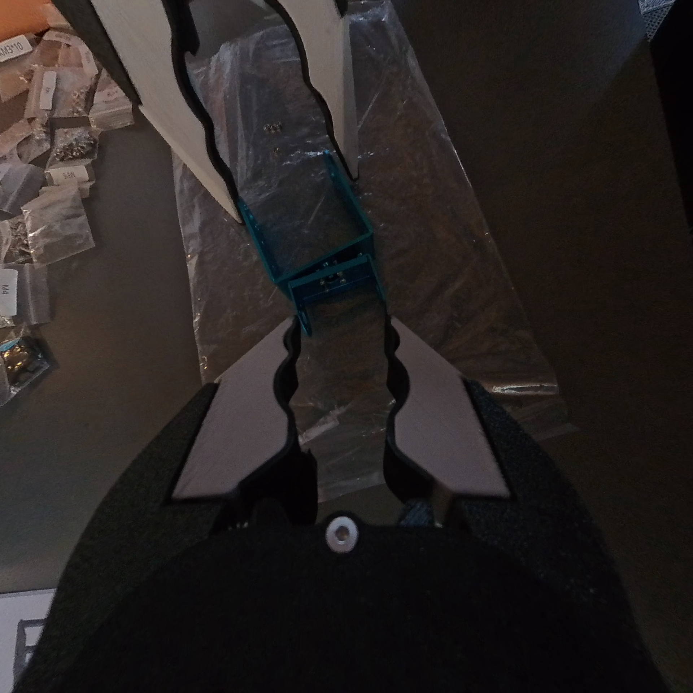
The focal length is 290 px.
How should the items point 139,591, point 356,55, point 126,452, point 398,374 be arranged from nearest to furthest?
point 139,591 < point 398,374 < point 126,452 < point 356,55

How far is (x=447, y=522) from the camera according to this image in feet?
0.216

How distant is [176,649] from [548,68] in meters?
0.284

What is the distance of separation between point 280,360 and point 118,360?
137 millimetres

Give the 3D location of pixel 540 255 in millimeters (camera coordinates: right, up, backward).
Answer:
(101, 47, -152)

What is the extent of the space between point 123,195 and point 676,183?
1.076ft

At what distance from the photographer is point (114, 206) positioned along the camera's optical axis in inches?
7.91

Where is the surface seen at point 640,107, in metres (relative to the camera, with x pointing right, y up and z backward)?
(0.161, 0.131, -0.160)

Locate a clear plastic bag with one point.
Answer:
(450, 300)

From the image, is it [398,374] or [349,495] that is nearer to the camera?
[398,374]

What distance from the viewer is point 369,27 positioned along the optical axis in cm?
19.8

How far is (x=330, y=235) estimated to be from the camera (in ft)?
0.564

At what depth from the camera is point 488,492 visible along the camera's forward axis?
0.205 ft

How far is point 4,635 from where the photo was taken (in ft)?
0.499

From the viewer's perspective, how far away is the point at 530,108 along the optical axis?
169 mm

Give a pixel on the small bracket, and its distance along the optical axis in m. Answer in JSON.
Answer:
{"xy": [334, 281], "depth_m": 0.149}

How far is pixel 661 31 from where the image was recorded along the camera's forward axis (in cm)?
16.7

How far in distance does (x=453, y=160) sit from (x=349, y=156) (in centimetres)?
6.3

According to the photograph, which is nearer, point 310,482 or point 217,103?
point 310,482
